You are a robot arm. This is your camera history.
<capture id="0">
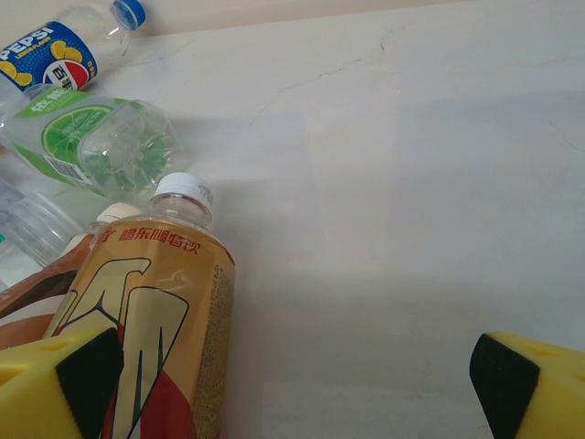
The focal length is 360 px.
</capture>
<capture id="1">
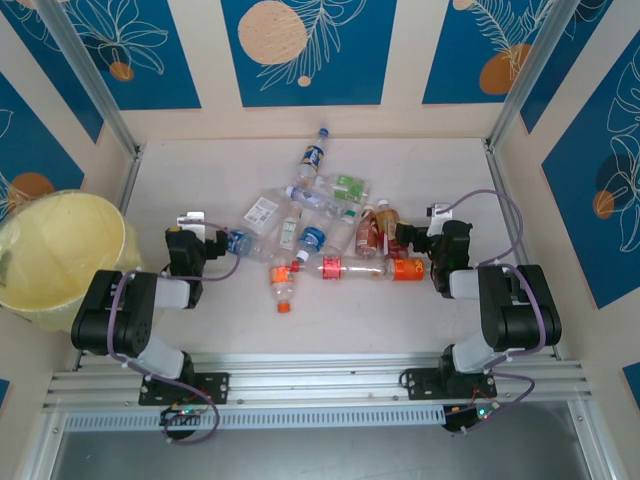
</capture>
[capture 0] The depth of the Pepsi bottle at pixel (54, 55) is 32.0 cm.
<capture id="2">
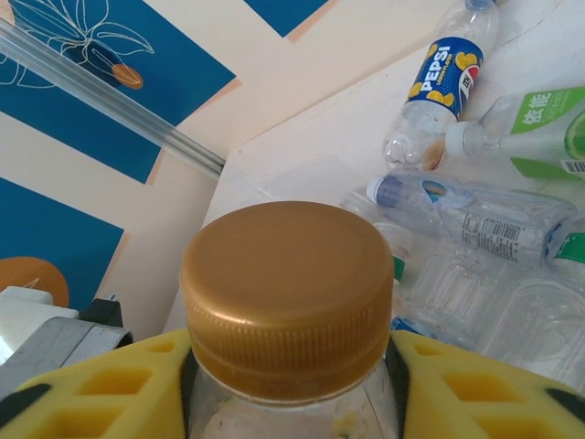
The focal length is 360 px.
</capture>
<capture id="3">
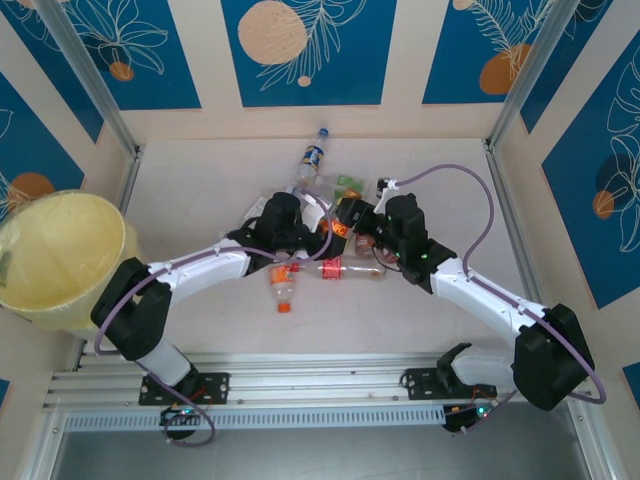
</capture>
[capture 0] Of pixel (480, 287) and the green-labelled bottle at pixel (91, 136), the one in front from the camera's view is pixel (480, 287).
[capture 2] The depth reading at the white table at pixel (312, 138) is 59.2 cm.
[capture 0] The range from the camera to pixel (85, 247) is 17.6 cm.
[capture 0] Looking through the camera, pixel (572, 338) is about 14.9 cm away.
